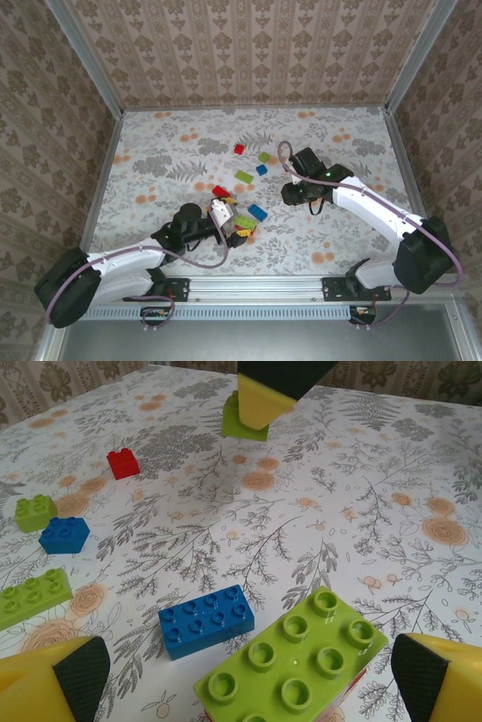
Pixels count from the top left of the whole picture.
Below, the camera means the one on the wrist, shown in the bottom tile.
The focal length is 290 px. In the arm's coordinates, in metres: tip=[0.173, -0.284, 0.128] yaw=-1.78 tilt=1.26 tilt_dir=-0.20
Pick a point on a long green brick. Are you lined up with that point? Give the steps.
Long green brick: pixel (294, 662)
Where the gripper would land if it went straight down: (250, 657)
Offset right in the image ≈ 0.015 m
Offset up in the image ≈ -0.001 m
Image right, in the arm's axes = (cos(yaw), sin(yaw)) = (cos(-1.78), sin(-1.78)) = (-0.208, -0.978)
Image up, in the arm's axes = (-sin(yaw), cos(yaw)) = (0.978, -0.208)
Move = offset right × image right + offset up × image up = 0.015 × (-0.208, -0.978) + (-0.001) × (0.978, -0.208) = (-0.004, -0.014) m
Goal = tip + move = (0.173, -0.284) + (-0.004, -0.014) = (0.169, -0.298) m
Distance to move = √((-0.004)² + (-0.014)²) = 0.015 m
Lined up (within 0.02 m)? 0.015 < 0.02, so yes
